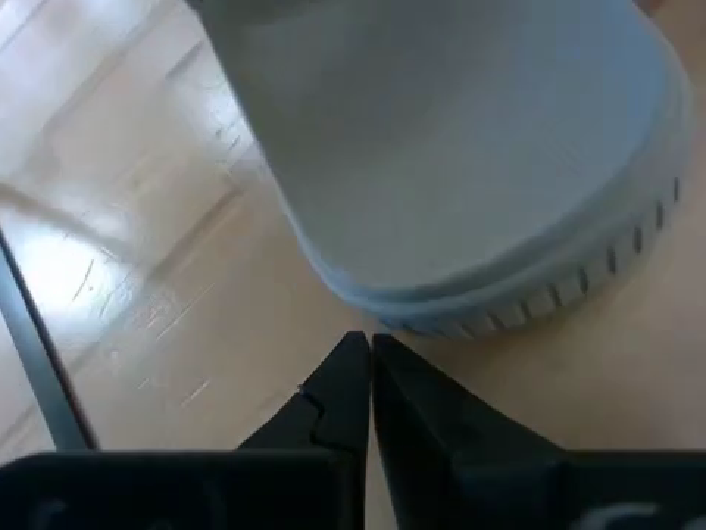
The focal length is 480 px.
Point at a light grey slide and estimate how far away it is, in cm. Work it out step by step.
Location: (469, 122)
Edges: (272, 167), (684, 167)
Size in pixels = 684 - 272 = 412 px
Actual size ≈ 8.6 cm
Distance = focal length * actual size / size in pixels = 480 * 8.6 / 412 = 10.0 cm
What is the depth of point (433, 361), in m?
0.106
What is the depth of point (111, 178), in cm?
17.8
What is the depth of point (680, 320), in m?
0.088
